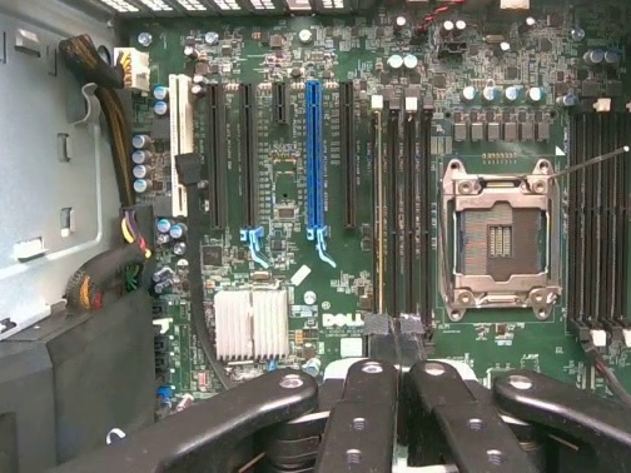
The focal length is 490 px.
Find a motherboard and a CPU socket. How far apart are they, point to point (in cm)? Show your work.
Motherboard: pixel (436, 175), depth: about 31.3 cm
CPU socket: pixel (500, 219), depth: about 31.2 cm
Gap across the image: about 4.9 cm
Depth gap = 31.3 - 31.2 = 0.1 cm
Total distance = sqrt(gap across the image^2 + depth gap^2) = sqrt(4.9^2 + 0.1^2) = 4.9 cm
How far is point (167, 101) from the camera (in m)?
0.31
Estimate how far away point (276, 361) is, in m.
0.32
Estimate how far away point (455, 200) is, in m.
0.31
